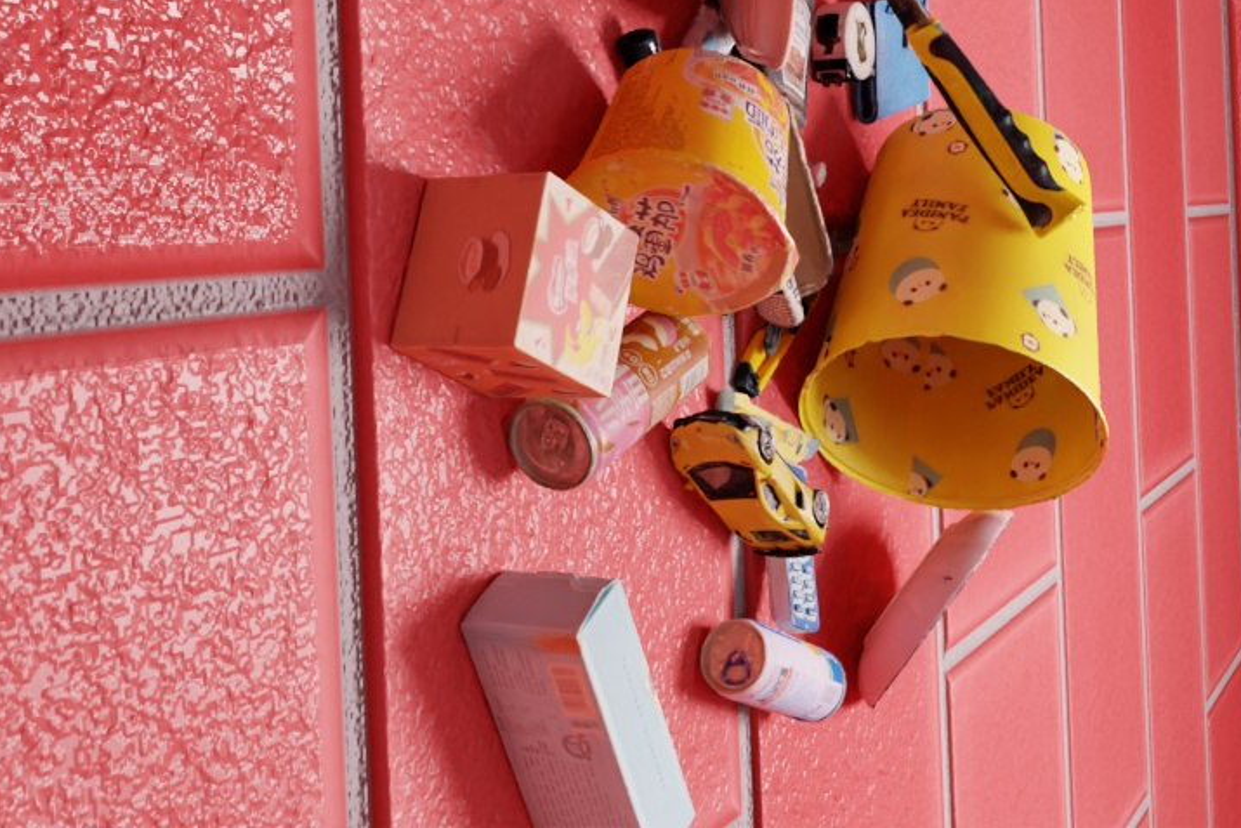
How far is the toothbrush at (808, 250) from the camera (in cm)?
118.3
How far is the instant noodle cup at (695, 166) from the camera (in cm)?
94.3
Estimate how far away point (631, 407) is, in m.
0.894
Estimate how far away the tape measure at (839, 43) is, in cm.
127.5
